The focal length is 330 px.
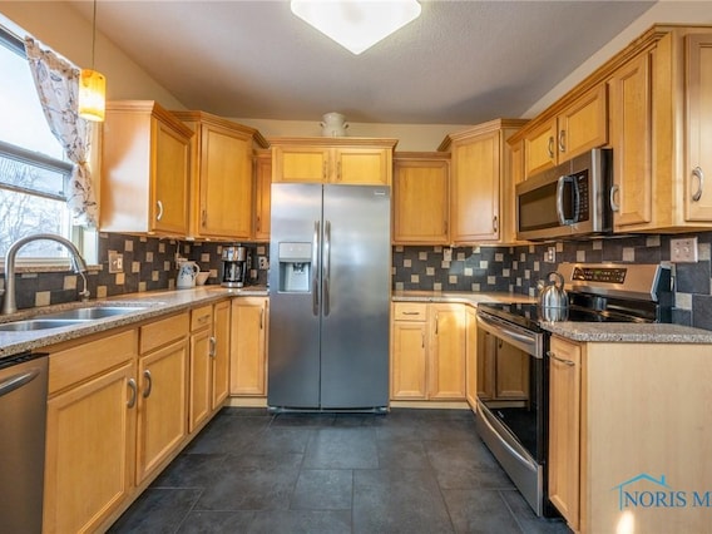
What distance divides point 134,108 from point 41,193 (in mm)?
754

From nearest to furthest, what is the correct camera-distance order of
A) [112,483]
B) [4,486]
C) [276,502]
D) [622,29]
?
[4,486] < [112,483] < [276,502] < [622,29]

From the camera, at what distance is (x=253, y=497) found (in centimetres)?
164

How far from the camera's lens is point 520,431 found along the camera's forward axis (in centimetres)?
171

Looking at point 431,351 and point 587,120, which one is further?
point 431,351

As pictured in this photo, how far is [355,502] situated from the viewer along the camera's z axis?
1.62 meters

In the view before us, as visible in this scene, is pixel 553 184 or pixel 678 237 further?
pixel 553 184

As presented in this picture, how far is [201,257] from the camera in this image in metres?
3.15

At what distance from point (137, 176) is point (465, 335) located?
8.43ft

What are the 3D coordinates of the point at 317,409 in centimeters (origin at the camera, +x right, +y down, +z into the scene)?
(-30, 109, 256)

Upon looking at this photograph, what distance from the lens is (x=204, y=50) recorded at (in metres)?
2.17

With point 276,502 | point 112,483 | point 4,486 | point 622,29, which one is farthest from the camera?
point 622,29

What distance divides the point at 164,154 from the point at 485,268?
284cm

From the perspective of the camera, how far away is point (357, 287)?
2.55 meters

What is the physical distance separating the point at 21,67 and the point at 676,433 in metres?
3.31

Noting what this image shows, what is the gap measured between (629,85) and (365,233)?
5.40ft

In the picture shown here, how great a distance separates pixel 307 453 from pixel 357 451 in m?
0.31

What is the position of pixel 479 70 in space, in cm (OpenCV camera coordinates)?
(87, -138, 237)

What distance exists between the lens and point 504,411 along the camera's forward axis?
1.89 meters

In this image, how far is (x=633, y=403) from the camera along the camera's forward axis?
1.30 m

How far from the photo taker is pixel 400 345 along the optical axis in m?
2.68

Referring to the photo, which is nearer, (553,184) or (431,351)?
(553,184)

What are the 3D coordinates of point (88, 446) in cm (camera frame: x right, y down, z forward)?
(-100, 67, 123)
